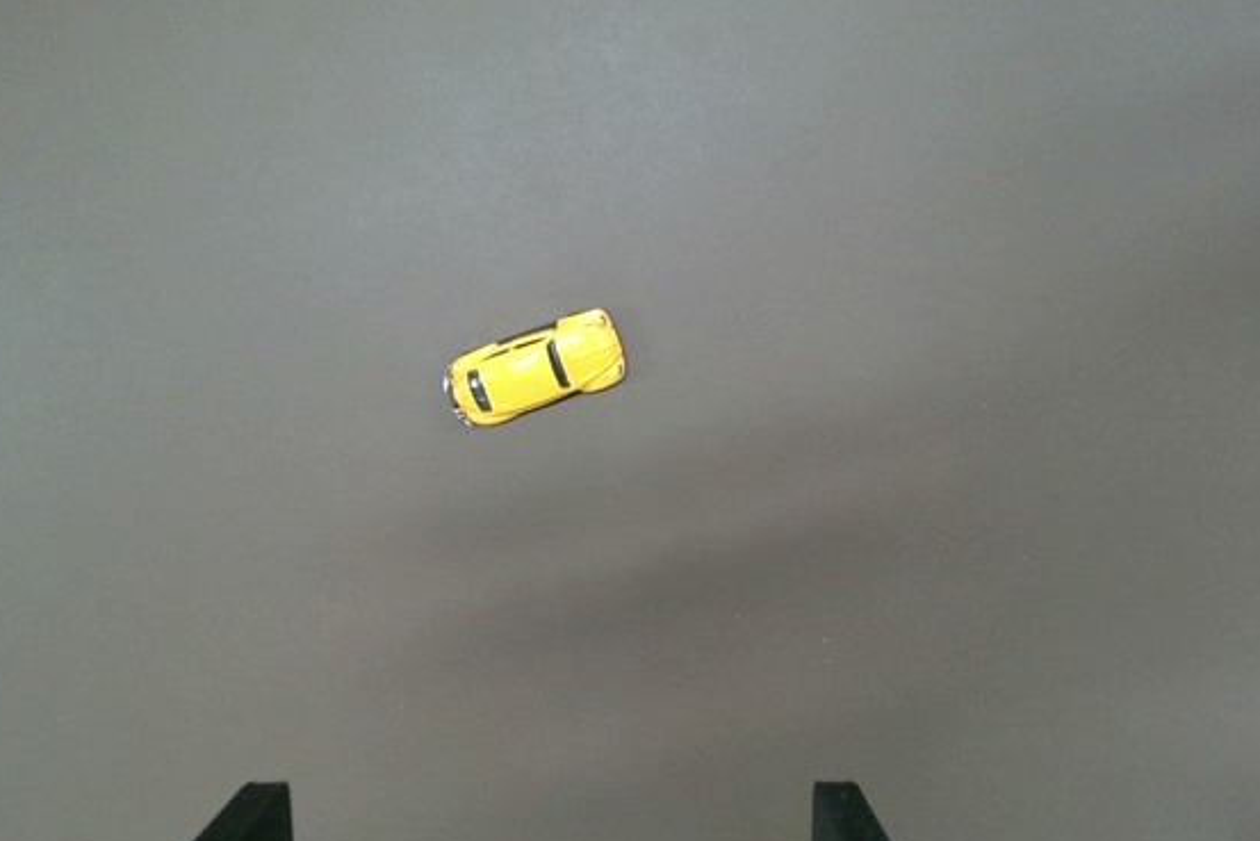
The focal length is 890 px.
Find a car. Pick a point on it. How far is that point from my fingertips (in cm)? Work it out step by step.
Where the fingertips would meet: at (555, 797), depth: about 16.4 cm
Car: at (536, 370), depth: about 51.9 cm
Ahead = object depth - fingertip depth = 51.9 - 16.4 = 35.5 cm
Right of the fingertips: about -3.3 cm
Down from the fingertips: about -11.7 cm
Distance = sqrt(ahead^2 + right^2 + down^2) = sqrt(35.5^2 + (-3.3)^2 + (-11.7)^2) = 37.5 cm
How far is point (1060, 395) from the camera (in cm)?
55.4
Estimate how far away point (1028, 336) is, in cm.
54.5
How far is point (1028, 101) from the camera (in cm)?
51.3
